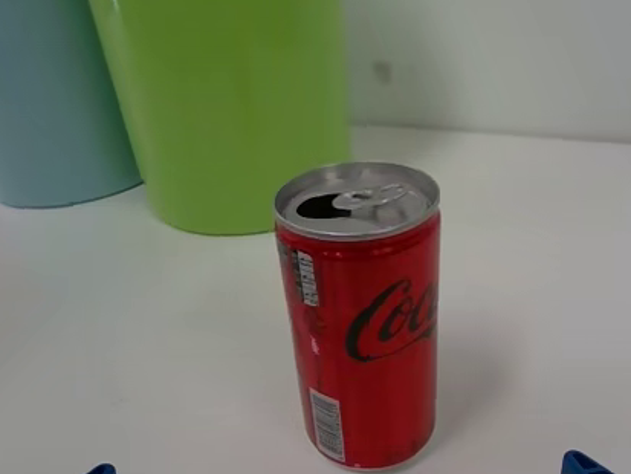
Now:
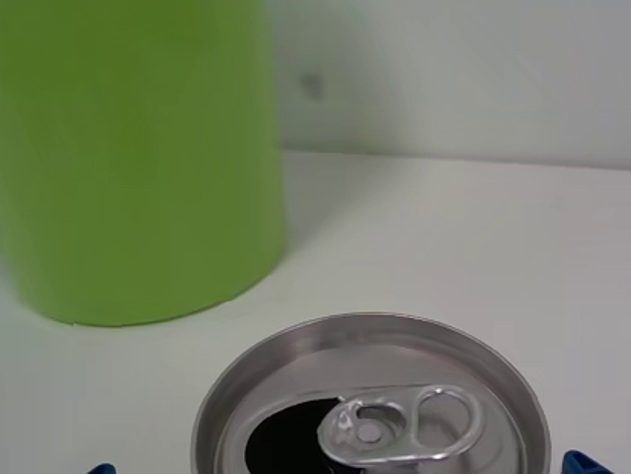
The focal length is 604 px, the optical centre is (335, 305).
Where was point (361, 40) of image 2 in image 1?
[422, 35]
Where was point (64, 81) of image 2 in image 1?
[203, 55]
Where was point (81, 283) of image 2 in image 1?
[201, 201]
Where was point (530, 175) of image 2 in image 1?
[558, 146]
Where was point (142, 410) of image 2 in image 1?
[239, 282]
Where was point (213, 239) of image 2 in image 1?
[295, 173]
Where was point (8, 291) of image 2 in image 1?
[147, 213]
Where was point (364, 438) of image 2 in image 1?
[354, 202]
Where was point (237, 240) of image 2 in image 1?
hidden
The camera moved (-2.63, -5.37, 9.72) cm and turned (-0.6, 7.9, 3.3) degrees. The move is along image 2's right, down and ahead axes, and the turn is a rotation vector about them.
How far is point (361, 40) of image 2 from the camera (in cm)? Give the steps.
In image 1: (422, 35)
Lens distortion: small
With the camera's turn undone = (422, 35) rotated by (0.6, -7.9, -3.3) degrees = (323, 28)
Shift in x = 323 - 361 = -38 px
Pixels from centre = 323 - 335 = -12 px
Depth = (focal length * move right - pixels from centre * move ahead) / shift = (604 * (-2.63) - (-12) * 9.72) / (-38) = (-1588.52 - (-116.64)) / (-38) = -1471.88 / (-38) = 38.7 cm
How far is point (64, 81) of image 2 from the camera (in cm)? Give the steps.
In image 1: (203, 55)
Lens distortion: small
With the camera's turn undone = (203, 55) rotated by (0.6, -7.9, -3.3) degrees = (96, 47)
Shift in y = 47 - 81 = -34 px
Pixels from centre = 47 - 305 = -258 px
Depth = (focal length * move down - pixels from centre * move ahead) / shift = (604 * (-5.37) - (-258) * 9.72) / (-34) = (-3243.48 - (-2507.76)) / (-34) = -735.72 / (-34) = 21.6 cm
